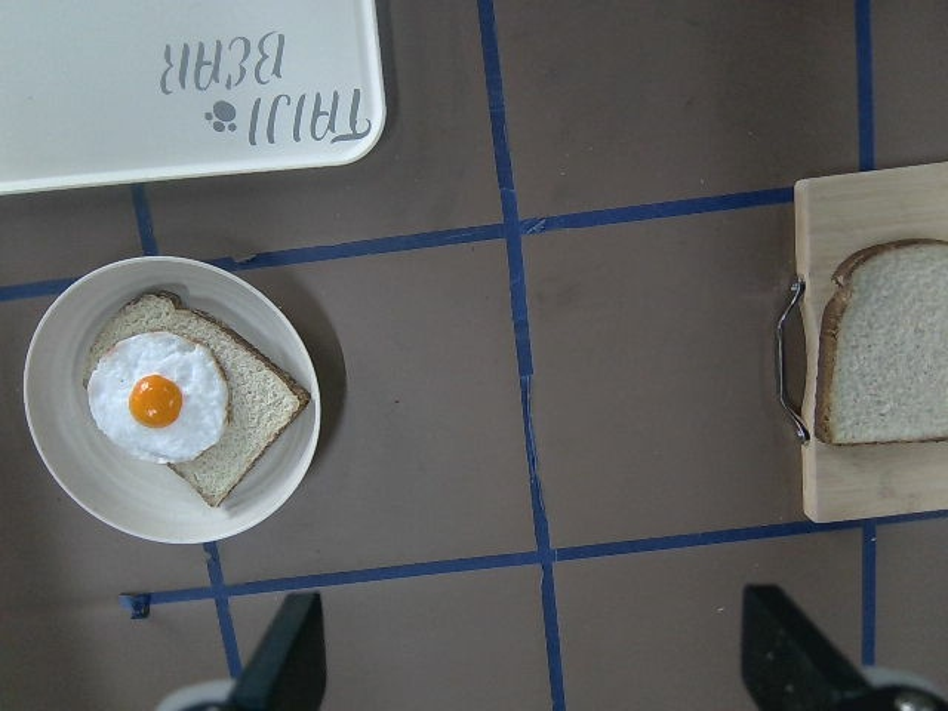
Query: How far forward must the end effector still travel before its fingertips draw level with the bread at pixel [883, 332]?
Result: Around 0.293m forward.
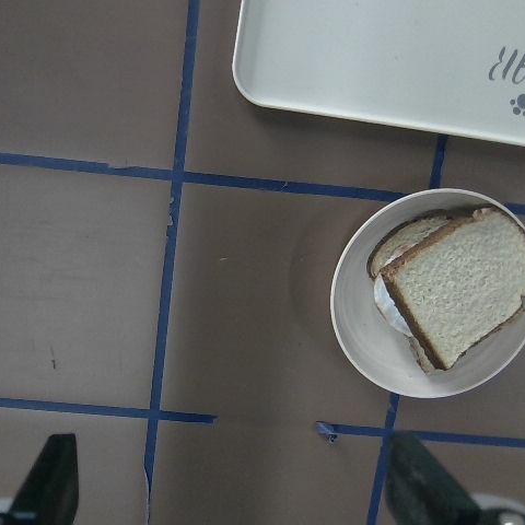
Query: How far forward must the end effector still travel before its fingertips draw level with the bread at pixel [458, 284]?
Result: Around 0.300m forward.
